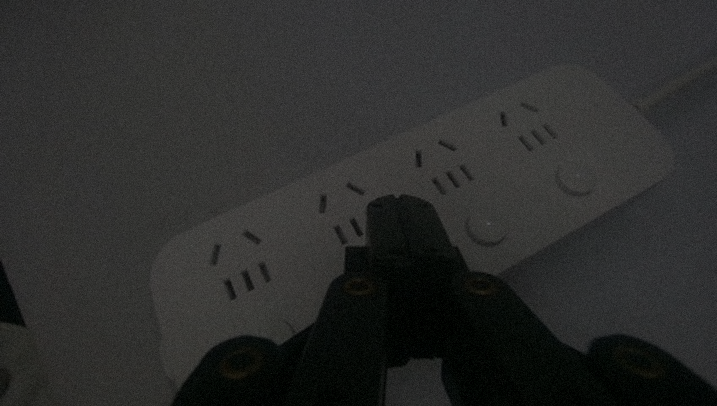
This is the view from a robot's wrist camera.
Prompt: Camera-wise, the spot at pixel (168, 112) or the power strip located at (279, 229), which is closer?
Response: The power strip located at (279, 229)

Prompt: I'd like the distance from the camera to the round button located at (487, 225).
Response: 13.2 cm

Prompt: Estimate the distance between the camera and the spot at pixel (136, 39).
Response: 22.0 cm

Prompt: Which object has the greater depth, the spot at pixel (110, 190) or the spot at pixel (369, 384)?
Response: The spot at pixel (110, 190)

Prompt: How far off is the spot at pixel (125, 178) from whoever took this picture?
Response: 17.9 cm

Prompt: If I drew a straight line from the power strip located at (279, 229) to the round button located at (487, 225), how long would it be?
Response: 7.5 cm

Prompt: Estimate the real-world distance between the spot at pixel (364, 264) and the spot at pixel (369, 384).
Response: 3.8 cm

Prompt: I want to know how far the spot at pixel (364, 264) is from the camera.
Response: 8.6 cm

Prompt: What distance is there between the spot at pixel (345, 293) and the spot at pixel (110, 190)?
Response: 15.9 cm

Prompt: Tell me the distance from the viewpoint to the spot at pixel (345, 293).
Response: 7.0 cm

